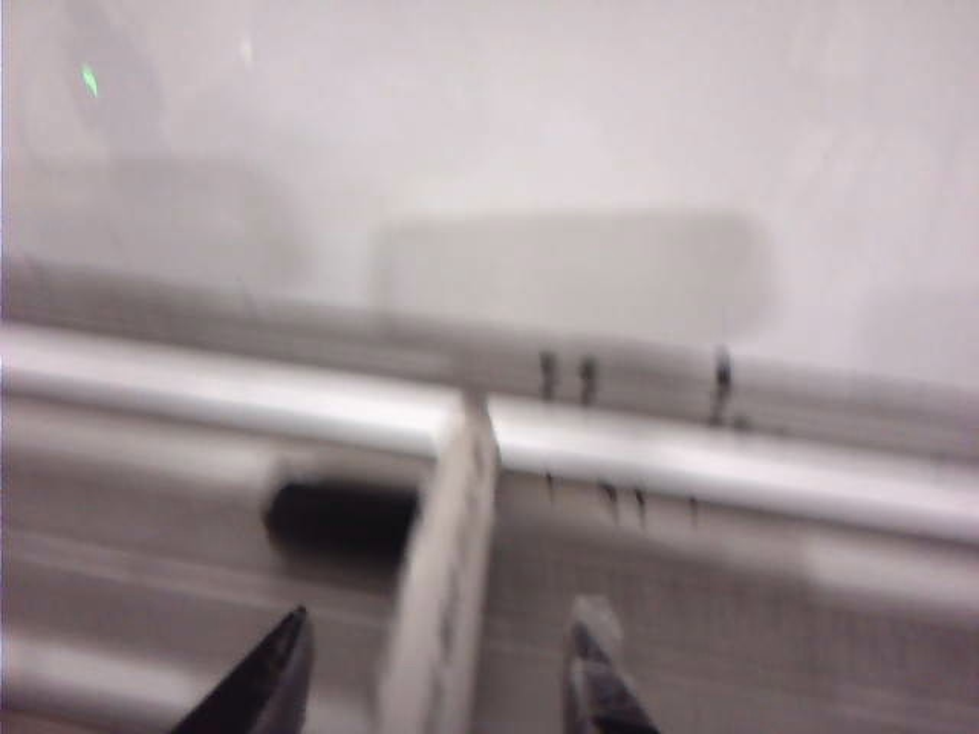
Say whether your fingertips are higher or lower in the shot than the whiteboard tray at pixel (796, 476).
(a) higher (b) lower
b
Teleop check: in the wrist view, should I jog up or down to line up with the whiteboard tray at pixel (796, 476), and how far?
up: 1 mm
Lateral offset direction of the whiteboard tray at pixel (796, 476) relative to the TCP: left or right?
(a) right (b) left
a
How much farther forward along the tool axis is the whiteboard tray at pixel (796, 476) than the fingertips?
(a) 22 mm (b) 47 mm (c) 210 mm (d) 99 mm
b
